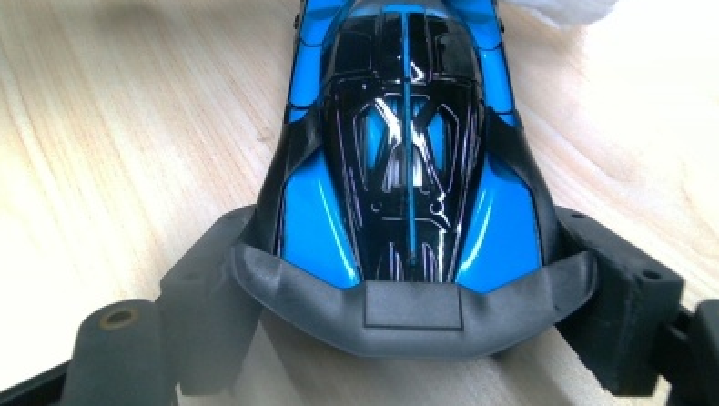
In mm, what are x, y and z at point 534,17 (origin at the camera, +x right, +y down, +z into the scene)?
(72, -77, 162)

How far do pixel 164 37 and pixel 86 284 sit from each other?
104mm

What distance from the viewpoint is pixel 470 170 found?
0.09m

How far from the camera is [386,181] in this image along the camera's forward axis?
87 millimetres

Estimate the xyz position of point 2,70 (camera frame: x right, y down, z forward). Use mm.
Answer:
(-137, -51, 153)

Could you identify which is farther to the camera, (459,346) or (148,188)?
(148,188)

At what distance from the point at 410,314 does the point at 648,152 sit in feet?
0.36

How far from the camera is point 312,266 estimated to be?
0.07 meters

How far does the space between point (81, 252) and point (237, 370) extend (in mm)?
71

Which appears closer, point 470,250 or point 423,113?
point 470,250

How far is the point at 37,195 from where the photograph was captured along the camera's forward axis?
0.12 m

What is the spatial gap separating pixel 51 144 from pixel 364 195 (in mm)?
120

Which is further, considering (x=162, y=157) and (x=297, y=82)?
(x=162, y=157)

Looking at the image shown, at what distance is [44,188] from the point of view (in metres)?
0.12

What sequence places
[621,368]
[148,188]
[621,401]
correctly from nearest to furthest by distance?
[621,368] → [621,401] → [148,188]

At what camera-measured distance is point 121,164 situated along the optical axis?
0.13 meters

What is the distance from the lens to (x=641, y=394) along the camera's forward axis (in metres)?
0.07

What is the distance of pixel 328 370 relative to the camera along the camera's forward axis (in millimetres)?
95

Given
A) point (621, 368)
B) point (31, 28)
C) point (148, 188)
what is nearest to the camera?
point (621, 368)

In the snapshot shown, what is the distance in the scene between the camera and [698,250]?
0.355ft

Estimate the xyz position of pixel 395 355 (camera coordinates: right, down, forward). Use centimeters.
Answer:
(0.6, 2.4, 6.1)

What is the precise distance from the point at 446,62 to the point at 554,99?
61mm

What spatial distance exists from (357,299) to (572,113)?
113 mm
